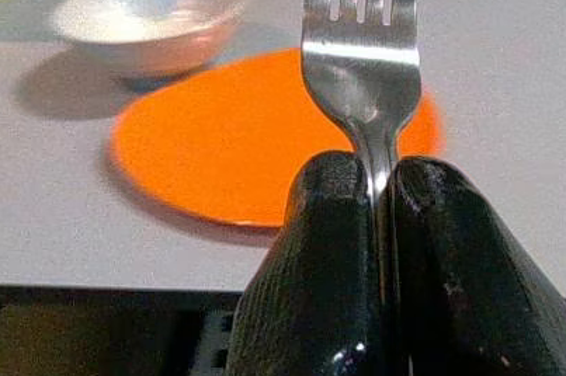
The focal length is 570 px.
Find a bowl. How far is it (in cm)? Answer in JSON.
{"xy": [155, 25], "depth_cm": 51.3}
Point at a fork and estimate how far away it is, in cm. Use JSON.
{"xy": [360, 63], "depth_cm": 11.9}
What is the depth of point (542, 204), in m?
0.321
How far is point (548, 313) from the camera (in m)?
0.061
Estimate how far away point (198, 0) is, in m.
0.509
